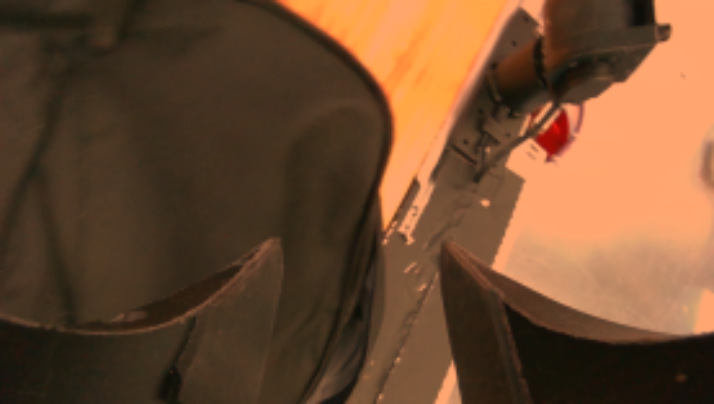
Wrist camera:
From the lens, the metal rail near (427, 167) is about 35.7 cm away.
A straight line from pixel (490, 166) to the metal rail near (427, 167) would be 7.1 cm long.
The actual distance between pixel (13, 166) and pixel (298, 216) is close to 14.2 cm.
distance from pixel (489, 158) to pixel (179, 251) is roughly 29.8 cm
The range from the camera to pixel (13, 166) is 17.4 cm.
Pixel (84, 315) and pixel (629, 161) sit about 58.7 cm from each other.
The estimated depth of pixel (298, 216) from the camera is 22.8 cm.
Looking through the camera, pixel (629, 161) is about 47.6 cm away.
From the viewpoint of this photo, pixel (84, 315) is 19.2 cm away.
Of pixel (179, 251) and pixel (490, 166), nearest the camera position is pixel (179, 251).
